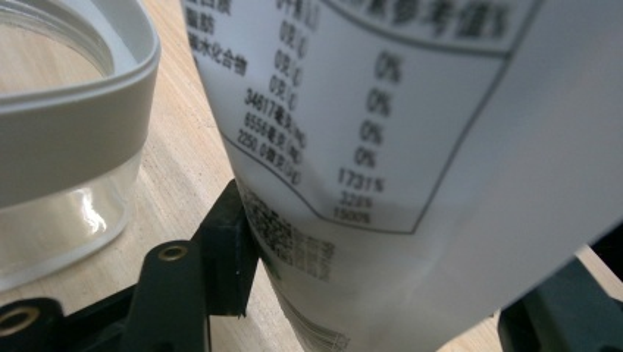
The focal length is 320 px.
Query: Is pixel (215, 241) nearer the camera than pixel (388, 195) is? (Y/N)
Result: N.
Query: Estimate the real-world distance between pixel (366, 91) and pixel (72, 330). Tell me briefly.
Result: The distance is about 7.1 centimetres.
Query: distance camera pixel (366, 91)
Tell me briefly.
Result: It's roughly 4.1 centimetres from the lens.
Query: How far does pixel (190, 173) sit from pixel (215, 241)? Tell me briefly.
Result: roughly 12.2 centimetres
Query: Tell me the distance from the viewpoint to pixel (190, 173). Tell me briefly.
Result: Depth: 18.6 centimetres.
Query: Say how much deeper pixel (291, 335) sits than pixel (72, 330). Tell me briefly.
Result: 10.4 centimetres, approximately.
